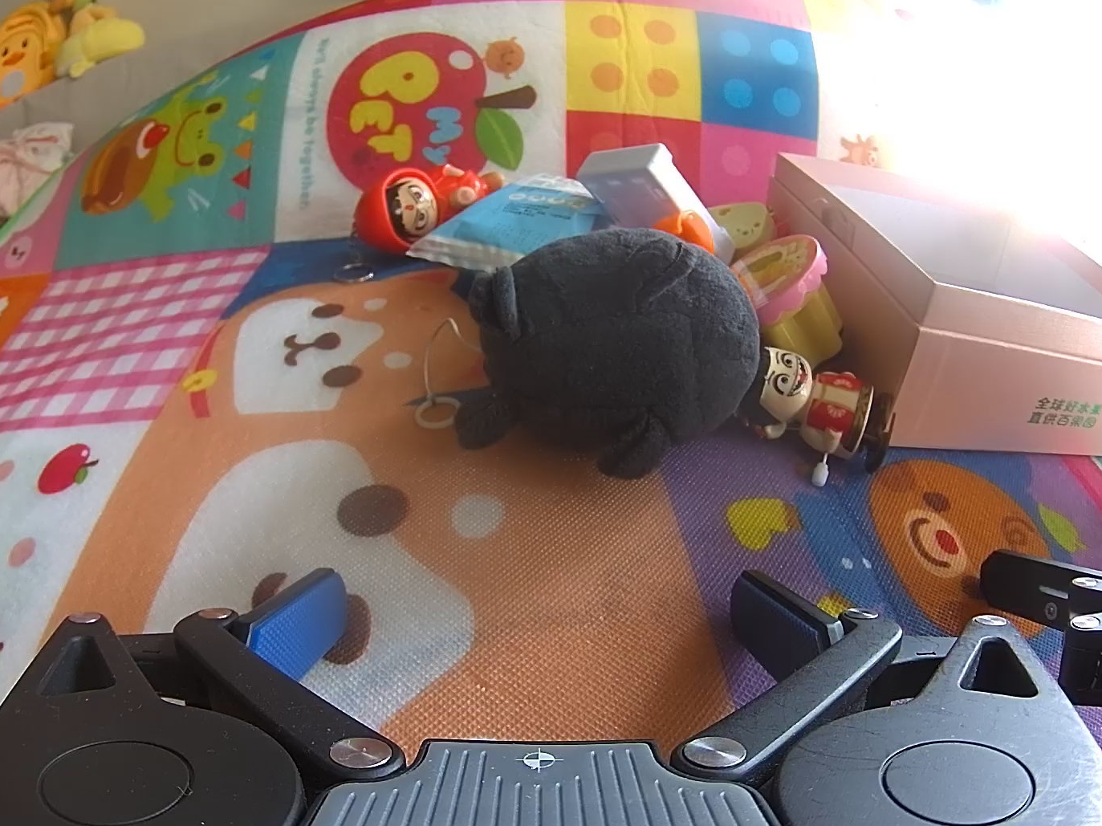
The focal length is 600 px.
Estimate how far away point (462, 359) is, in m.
0.252
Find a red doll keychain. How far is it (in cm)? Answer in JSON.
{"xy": [415, 204], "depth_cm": 31.4}
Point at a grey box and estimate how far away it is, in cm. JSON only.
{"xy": [634, 181], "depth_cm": 24.5}
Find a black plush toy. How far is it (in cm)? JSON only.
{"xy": [616, 343], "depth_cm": 15.9}
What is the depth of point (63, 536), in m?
0.166
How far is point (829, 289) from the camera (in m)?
0.241
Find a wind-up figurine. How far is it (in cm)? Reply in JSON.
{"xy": [815, 400], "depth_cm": 19.1}
